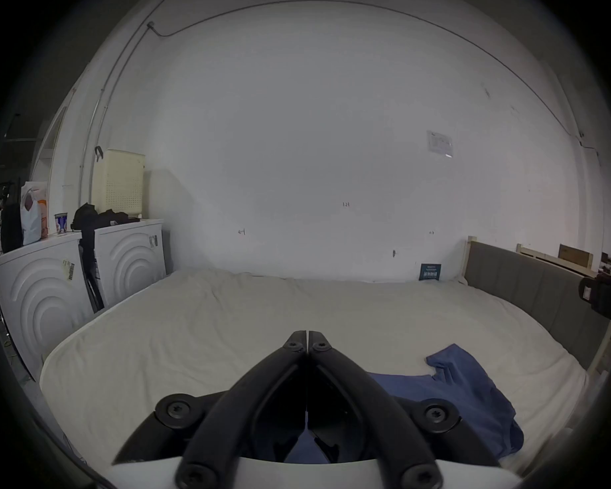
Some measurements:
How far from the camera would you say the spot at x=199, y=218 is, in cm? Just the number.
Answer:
117.3
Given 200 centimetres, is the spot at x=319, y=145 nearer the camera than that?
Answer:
Yes
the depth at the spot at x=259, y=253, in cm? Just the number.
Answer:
117.7
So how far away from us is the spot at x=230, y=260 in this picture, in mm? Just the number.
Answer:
1199
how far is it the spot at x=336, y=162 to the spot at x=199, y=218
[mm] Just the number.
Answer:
970
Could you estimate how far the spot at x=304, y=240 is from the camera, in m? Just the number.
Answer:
1.147
